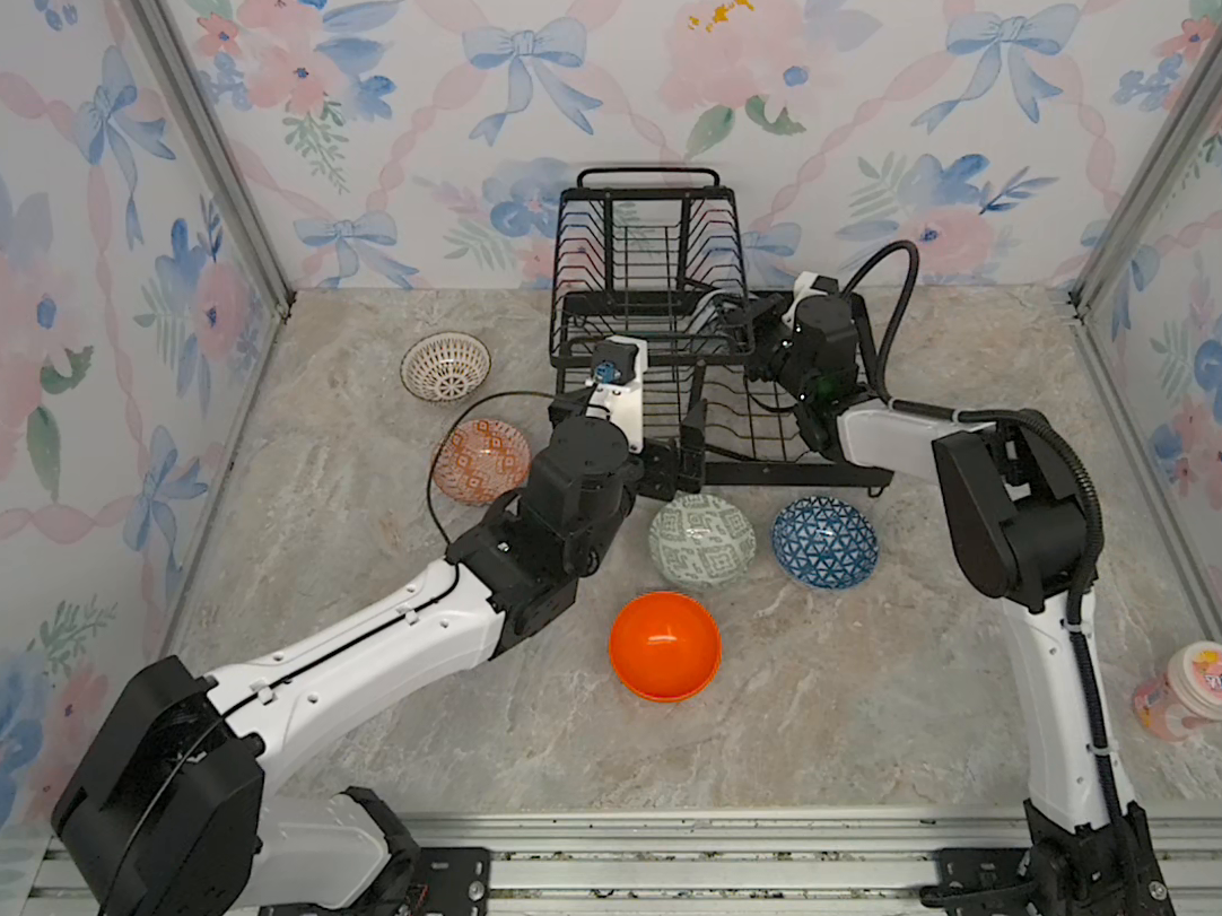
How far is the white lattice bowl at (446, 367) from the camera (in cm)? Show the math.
Edge pixels: (400, 367), (491, 367)
Physical size ≈ 11.7 cm
Size in pixels = 491 - 400 = 91 px
Focal length ≈ 840 px
Depth = focal length * physical size / size in pixels = 840 * 11.7 / 91 = 108.0 cm
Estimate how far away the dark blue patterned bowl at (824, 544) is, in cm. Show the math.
Edge pixels: (824, 497), (824, 592)
Physical size ≈ 10.5 cm
Size in pixels = 592 - 497 = 95 px
Depth = focal length * physical size / size in pixels = 840 * 10.5 / 95 = 92.8 cm
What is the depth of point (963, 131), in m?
1.050
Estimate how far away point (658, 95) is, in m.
1.019
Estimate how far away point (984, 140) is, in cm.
106.3
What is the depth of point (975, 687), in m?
0.877
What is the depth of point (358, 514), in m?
1.003
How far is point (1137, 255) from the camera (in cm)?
115.1
